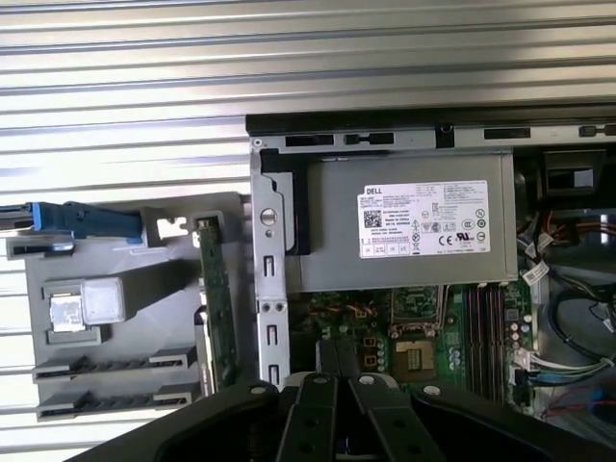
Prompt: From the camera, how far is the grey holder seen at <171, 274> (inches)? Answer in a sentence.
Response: Seen from the camera, the grey holder seen at <171, 274> lies at a depth of 13.5 inches.

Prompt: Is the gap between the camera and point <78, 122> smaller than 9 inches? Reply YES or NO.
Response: NO

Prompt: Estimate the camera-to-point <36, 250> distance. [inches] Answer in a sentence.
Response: From the lens, point <36, 250> is about 13.2 inches away.

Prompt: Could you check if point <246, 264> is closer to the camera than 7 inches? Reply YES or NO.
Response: NO

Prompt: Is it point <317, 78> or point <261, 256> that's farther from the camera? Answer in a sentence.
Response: Seen from the camera, of point <317, 78> and point <261, 256> the further one is point <317, 78>.

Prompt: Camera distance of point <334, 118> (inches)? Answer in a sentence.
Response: Looking through the camera, point <334, 118> is about 8.3 inches away.

